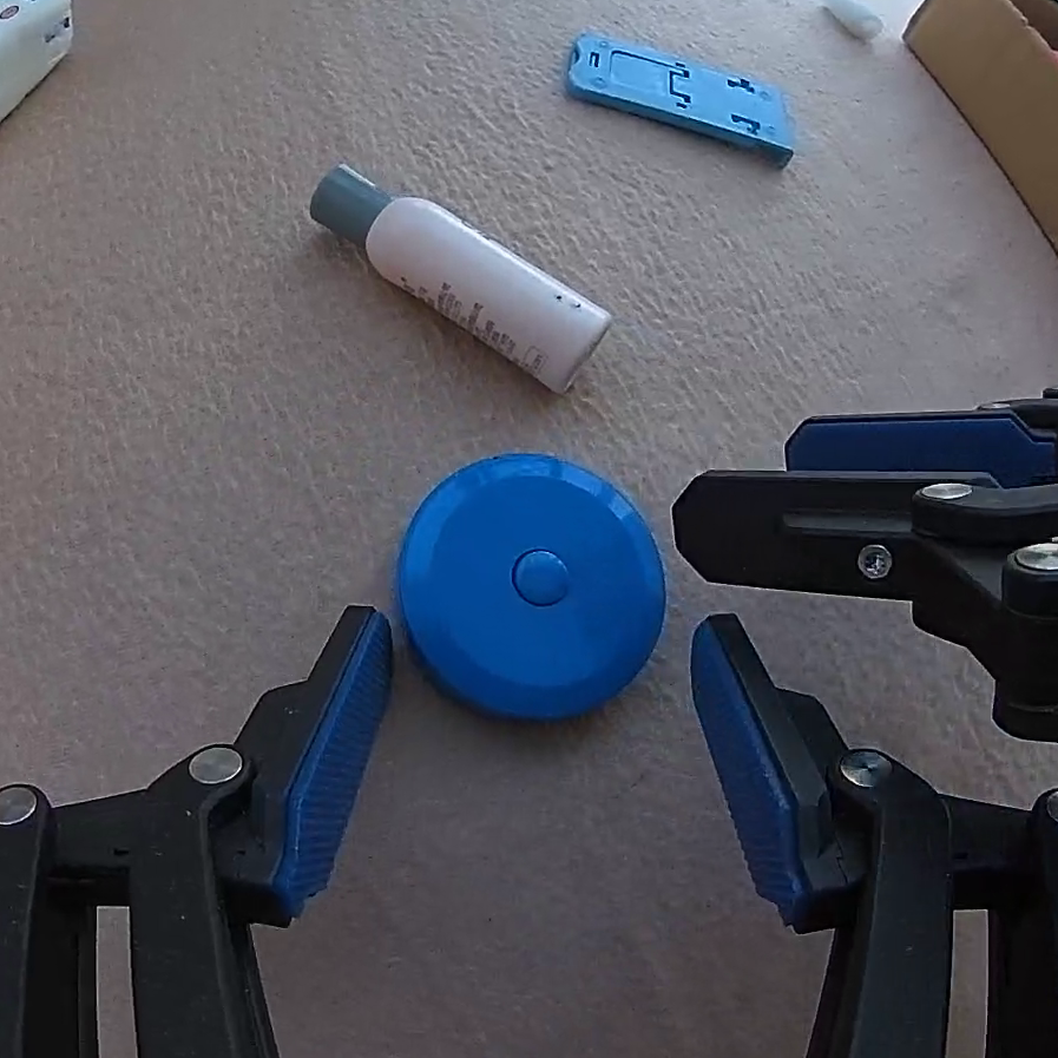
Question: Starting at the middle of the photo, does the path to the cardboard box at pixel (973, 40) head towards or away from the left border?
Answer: away from

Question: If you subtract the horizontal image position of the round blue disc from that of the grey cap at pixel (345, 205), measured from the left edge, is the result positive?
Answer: no

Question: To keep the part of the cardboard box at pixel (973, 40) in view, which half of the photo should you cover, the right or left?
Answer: left

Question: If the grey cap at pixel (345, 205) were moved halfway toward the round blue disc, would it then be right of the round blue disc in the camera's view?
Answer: no

